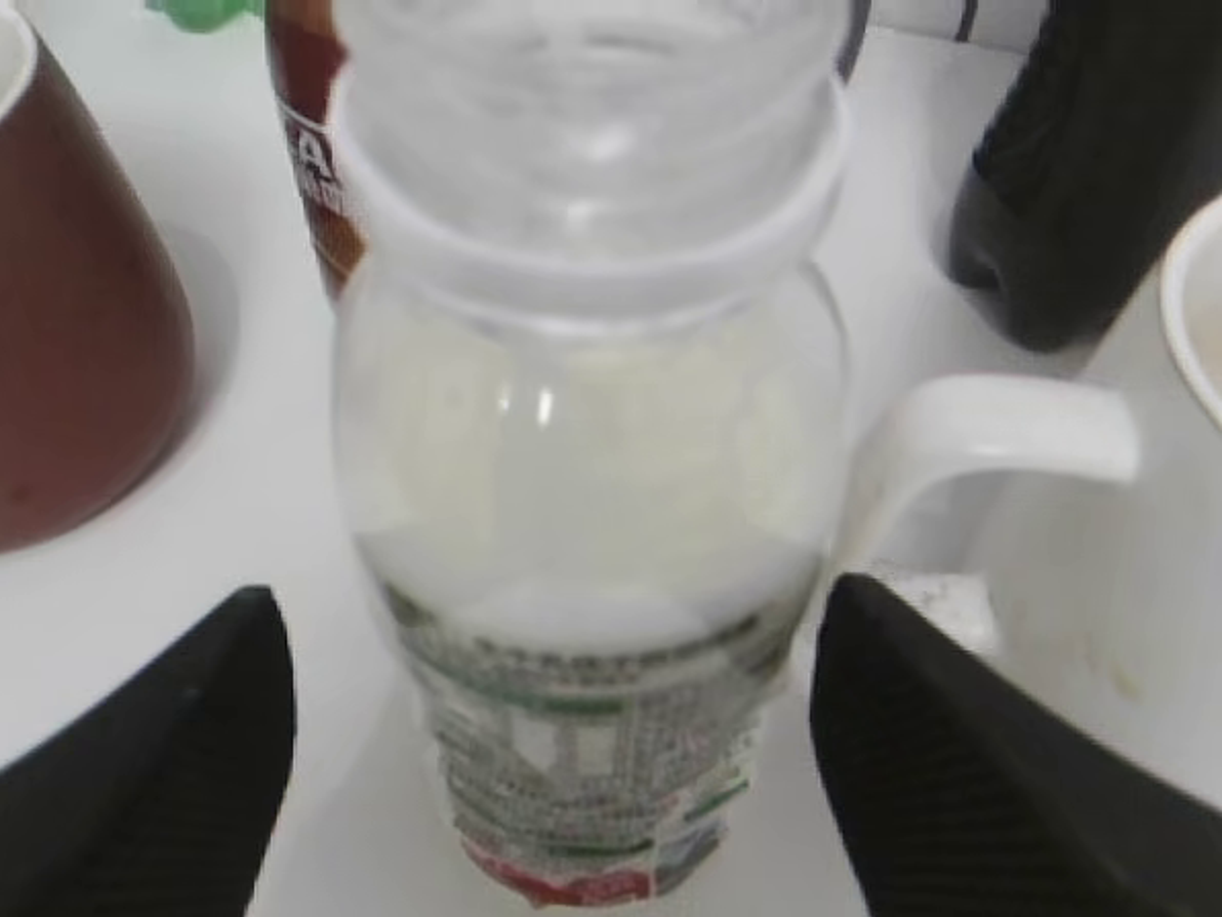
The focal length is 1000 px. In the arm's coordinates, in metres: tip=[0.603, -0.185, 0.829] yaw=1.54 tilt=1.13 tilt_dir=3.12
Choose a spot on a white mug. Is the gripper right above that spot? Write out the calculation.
White mug: pixel (1087, 600)
Where the gripper would land: (565, 848)
Offset right in the image ≈ 0.074 m
Offset up in the image ≈ 0.015 m
Image right, in the arm's axes = (cos(yaw), sin(yaw)) = (cos(1.54), sin(1.54)) = (0.031, 1.000)
Image up, in the arm's axes = (-sin(yaw), cos(yaw)) = (-1.000, 0.031)
Move = offset right × image right + offset up × image up = 0.074 × (0.031, 1.000) + 0.015 × (-1.000, 0.031) = (-0.013, 0.074) m
Target = tip + move = (0.603, -0.185) + (-0.013, 0.074) = (0.590, -0.111) m
Length of the move = √((-0.013)² + 0.074²) = 0.075 m
Lined up (within 0.02 m)? 0.075 ≥ 0.02, so no
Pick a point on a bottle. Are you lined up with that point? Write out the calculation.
Bottle: pixel (1095, 158)
Where the gripper would land: (565, 848)
Offset right in the image ≈ 0.109 m
Offset up in the image ≈ 0.115 m
Image right, in the arm's axes = (cos(yaw), sin(yaw)) = (cos(1.54), sin(1.54)) = (0.031, 1.000)
Image up, in the arm's axes = (-sin(yaw), cos(yaw)) = (-1.000, 0.031)
Move = offset right × image right + offset up × image up = 0.109 × (0.031, 1.000) + 0.115 × (-1.000, 0.031) = (-0.112, 0.113) m
Target = tip + move = (0.603, -0.185) + (-0.112, 0.113) = (0.491, -0.072) m
Length of the move = √((-0.112)² + 0.113²) = 0.159 m
Lined up (within 0.02 m)? 0.159 ≥ 0.02, so no
